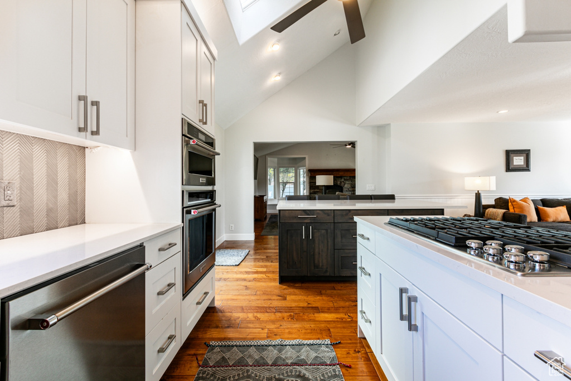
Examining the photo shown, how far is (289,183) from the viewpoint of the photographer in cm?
968

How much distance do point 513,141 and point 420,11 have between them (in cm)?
362

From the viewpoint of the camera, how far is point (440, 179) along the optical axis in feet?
15.5

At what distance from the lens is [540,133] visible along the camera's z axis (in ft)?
15.3

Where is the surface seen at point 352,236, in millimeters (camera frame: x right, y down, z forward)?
(706, 480, 2740)

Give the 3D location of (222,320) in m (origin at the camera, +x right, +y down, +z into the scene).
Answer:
(-0.49, 1.01, 2.03)

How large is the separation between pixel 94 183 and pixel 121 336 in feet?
3.36

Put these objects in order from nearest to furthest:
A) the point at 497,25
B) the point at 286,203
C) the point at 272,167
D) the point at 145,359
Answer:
the point at 145,359, the point at 497,25, the point at 286,203, the point at 272,167

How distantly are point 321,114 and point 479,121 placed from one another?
2.78 metres

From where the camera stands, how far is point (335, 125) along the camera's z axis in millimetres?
5000

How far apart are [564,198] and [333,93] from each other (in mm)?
4408

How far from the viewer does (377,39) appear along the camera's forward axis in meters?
3.81

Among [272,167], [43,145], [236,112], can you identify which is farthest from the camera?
[272,167]

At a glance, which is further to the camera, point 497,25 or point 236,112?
point 236,112

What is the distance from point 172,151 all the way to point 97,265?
2.77 ft

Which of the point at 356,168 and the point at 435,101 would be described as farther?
the point at 356,168

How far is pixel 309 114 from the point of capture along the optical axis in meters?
5.03

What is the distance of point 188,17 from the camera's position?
1.70 meters

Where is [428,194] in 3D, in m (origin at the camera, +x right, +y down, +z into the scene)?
(2.59, 0.07, 4.73)

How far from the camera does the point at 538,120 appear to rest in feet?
14.6

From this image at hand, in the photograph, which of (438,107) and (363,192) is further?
(363,192)

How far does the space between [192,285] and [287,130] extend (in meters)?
3.80

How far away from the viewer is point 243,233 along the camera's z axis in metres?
5.02
